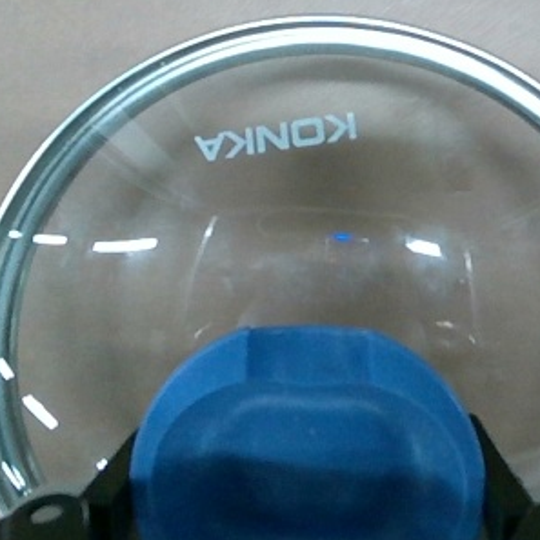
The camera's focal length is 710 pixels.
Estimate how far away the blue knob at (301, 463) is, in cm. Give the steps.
Real size ~ 6.1 cm
Edges: (131, 463), (482, 463)
Size in the image = 482 - 131 = 351 px
Distance from the camera = focal length * real size / size in the image = 710 * 6.1 / 351 = 12.3 cm
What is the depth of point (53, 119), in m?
0.216
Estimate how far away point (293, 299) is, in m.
0.212
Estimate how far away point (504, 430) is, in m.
0.210
